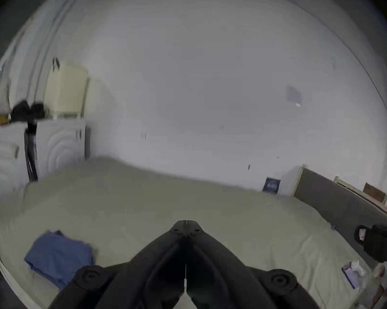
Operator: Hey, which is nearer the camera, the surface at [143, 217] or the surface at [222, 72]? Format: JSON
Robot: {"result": "surface at [143, 217]"}
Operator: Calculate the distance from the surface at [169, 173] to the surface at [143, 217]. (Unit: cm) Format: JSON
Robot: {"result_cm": 68.0}
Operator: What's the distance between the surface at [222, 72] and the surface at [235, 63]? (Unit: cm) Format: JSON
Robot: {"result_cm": 16.9}
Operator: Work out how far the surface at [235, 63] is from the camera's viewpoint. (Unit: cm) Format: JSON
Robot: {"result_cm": 101.5}
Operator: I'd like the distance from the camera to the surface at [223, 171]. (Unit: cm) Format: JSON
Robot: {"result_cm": 118.1}
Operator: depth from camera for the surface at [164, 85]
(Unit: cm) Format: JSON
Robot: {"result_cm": 107.1}
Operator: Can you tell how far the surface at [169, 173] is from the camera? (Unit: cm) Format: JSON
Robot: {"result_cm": 118.9}
